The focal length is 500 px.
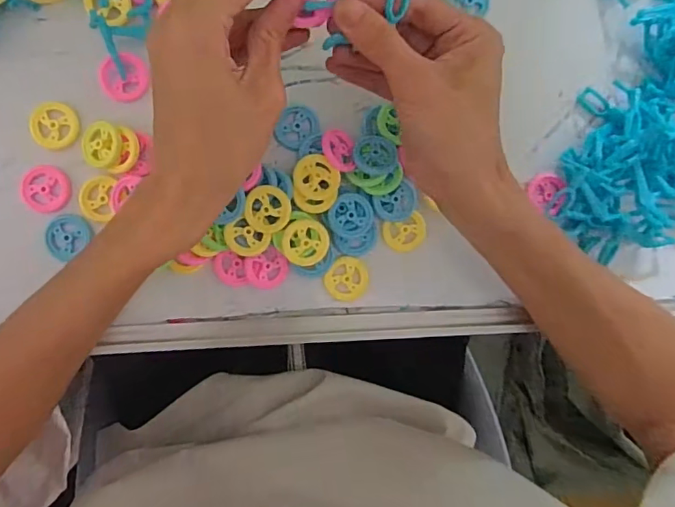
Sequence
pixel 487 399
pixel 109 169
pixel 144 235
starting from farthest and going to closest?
pixel 487 399 > pixel 109 169 > pixel 144 235

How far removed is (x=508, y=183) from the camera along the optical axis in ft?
0.903

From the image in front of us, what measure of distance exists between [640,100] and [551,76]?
0.189 feet

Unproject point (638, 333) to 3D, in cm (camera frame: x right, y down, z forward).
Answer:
(17.4, 4.5, 32.9)

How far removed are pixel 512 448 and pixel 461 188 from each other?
2.389 feet

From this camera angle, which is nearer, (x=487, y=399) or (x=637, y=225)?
(x=637, y=225)

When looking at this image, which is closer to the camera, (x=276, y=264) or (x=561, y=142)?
(x=276, y=264)

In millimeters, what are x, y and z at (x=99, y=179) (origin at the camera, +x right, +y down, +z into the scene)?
(-151, -47, 297)

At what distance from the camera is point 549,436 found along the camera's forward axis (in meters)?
0.848

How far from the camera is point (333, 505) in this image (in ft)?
1.134

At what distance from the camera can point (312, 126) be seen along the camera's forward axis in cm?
32.6

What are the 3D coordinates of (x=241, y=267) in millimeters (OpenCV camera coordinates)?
(-64, 9, 324)

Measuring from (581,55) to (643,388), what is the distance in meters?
0.219

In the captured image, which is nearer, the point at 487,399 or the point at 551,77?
the point at 551,77

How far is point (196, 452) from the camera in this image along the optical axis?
15.67 inches

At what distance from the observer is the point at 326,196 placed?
0.319m

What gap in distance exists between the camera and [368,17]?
0.800 ft

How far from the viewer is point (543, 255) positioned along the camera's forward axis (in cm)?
29.6

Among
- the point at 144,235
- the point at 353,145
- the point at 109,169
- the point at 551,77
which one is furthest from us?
the point at 551,77

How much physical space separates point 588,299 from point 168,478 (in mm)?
297

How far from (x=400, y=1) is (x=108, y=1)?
0.176 m

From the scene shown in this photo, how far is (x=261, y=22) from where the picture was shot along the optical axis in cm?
23.2

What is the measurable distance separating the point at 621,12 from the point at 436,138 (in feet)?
0.668
